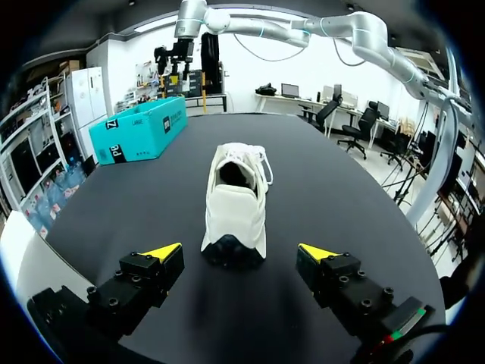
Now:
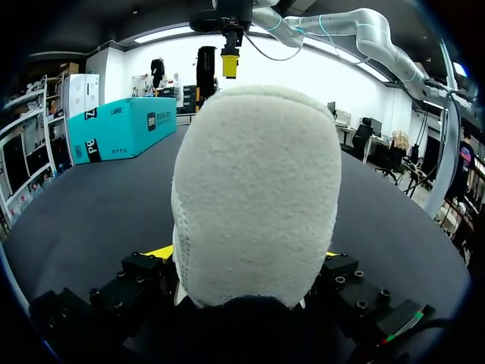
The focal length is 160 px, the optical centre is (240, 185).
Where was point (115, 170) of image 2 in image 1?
[143, 171]
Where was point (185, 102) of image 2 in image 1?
[191, 86]
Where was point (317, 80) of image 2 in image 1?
[323, 62]
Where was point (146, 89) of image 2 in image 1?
[151, 75]
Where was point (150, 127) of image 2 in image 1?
[166, 129]
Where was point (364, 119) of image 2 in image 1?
[370, 103]
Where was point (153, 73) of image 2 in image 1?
[157, 61]
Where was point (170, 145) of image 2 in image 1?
[184, 144]
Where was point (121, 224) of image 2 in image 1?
[163, 215]
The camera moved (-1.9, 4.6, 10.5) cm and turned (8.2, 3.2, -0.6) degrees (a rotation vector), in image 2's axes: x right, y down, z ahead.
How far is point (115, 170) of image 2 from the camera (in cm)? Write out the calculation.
In image 1: (143, 171)
Lens distortion: too large to triangulate
Depth by eye ~ 27.3 cm
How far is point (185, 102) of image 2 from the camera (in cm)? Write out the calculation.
In image 1: (191, 86)
Lens distortion: too large to triangulate
Depth by eye ~ 237.9 cm
